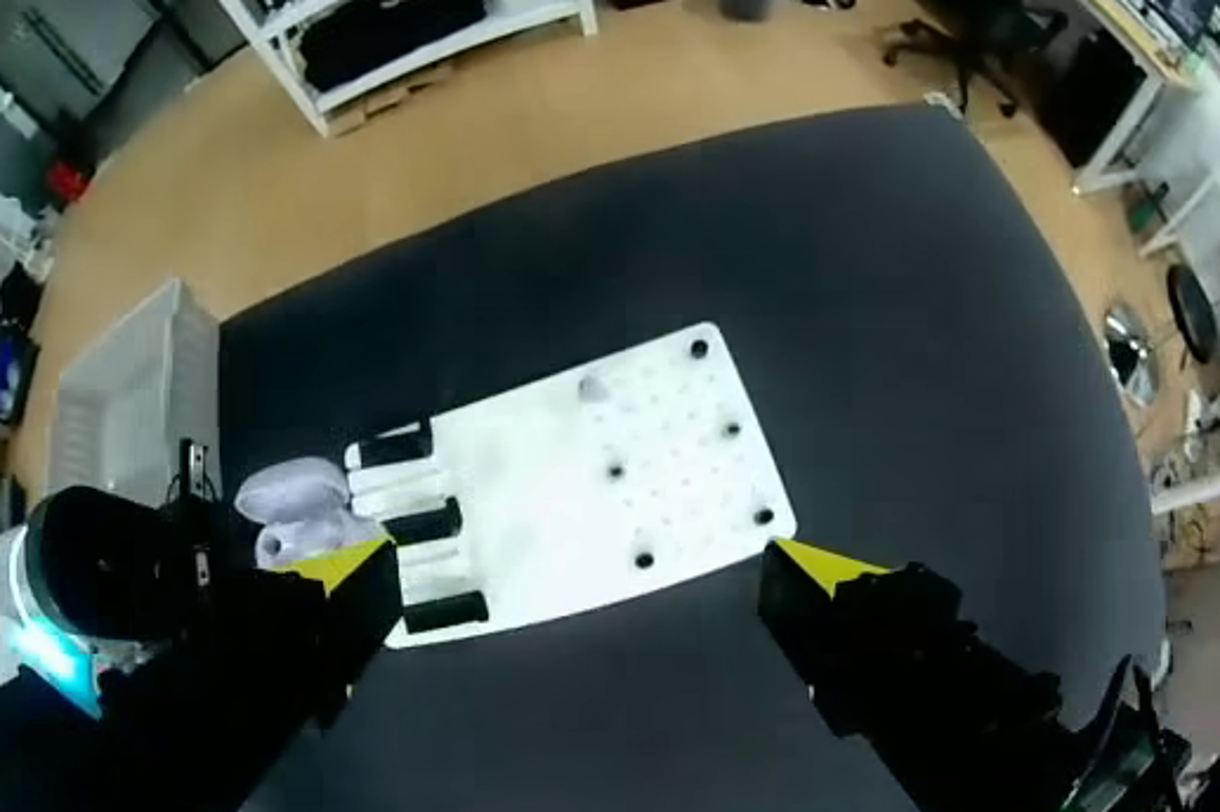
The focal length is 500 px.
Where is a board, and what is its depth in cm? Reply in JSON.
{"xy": [650, 449], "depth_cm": 32.6}
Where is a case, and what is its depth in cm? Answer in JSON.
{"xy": [296, 508], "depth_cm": 15.1}
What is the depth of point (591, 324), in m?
0.369
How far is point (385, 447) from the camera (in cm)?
32.8
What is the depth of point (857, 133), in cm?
40.0
